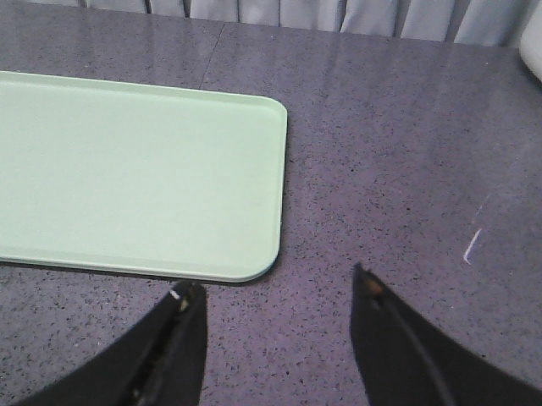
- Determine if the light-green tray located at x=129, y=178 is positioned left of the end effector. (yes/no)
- Yes
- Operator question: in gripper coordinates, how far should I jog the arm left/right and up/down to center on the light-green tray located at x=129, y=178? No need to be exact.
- Left by 14 centimetres / down by 6 centimetres
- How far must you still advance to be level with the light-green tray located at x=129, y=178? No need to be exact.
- ~28 centimetres
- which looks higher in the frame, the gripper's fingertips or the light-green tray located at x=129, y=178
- The light-green tray located at x=129, y=178
